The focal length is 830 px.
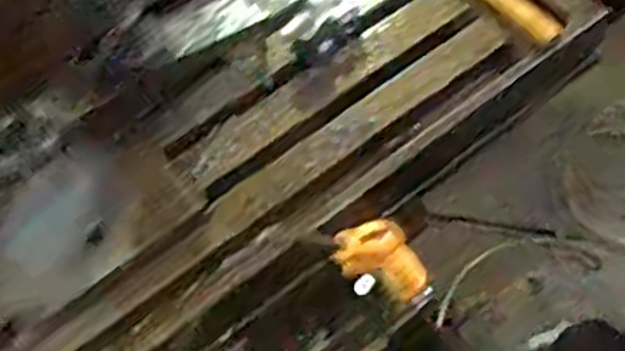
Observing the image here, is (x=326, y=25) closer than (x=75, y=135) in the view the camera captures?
No

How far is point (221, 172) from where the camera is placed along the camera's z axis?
1.899 feet

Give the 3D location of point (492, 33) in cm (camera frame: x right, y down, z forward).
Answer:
(13.6, -10.7, 61.8)

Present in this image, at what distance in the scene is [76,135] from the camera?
0.559m

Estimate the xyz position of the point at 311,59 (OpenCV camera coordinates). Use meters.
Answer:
(0.000, -0.085, 0.609)

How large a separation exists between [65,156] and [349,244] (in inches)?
7.64

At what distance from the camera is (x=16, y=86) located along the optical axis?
549 mm

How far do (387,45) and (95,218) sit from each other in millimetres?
243

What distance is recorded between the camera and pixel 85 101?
56.0 centimetres

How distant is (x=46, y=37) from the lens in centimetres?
55.5

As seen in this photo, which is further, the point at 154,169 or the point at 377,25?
the point at 377,25

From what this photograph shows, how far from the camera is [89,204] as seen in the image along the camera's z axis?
559 mm

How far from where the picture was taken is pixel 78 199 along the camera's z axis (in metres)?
0.558

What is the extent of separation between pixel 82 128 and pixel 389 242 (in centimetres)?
21.6

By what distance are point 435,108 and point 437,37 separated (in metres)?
0.060

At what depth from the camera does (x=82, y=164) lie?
1.837ft

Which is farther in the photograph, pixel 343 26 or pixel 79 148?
pixel 343 26

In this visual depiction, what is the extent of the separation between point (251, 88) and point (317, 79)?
49 millimetres

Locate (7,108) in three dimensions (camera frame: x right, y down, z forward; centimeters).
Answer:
(-19.5, -4.4, 54.7)

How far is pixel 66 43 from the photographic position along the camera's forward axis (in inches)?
22.00

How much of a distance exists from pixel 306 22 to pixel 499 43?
14.6 cm
